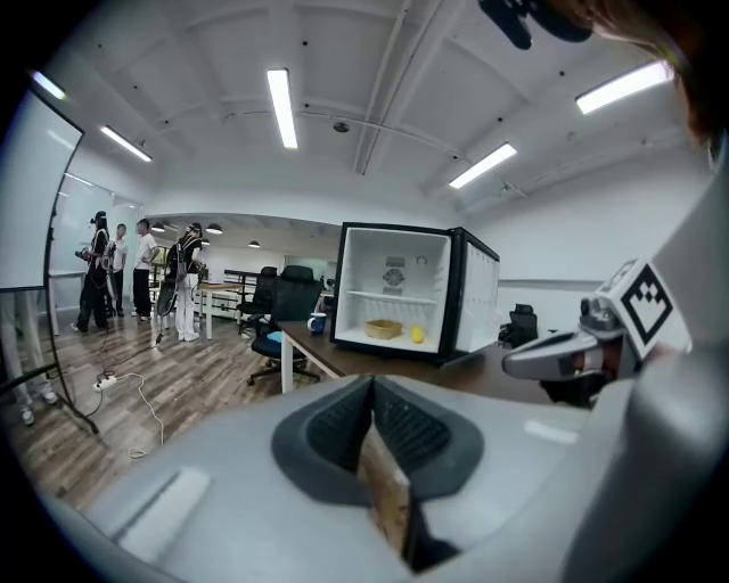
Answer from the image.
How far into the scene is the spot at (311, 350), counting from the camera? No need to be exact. Maybe 0.6 m.
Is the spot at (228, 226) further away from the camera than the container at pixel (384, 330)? Yes
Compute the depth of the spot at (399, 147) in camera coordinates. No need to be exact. About 2.5 m.
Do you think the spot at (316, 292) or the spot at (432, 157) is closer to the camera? Should be the spot at (316, 292).
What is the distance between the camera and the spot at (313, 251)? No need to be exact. The camera is 4.4 m from the spot at (313, 251).
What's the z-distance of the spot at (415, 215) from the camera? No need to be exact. Roughly 3.5 m.
